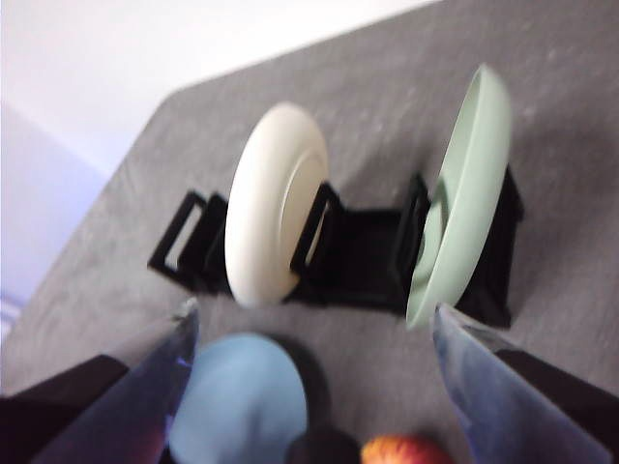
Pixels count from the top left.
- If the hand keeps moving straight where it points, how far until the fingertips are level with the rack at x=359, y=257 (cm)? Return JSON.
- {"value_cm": 30.9}
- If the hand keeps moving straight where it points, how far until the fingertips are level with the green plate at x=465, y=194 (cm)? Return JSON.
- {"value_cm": 11.2}
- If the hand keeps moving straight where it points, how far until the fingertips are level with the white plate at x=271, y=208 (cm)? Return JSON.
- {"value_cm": 21.4}
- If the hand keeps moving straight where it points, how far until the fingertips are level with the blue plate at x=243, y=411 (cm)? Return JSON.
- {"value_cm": 22.3}
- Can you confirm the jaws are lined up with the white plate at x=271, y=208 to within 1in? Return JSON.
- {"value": false}
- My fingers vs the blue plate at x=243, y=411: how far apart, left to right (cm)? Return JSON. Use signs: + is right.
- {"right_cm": -7.2}
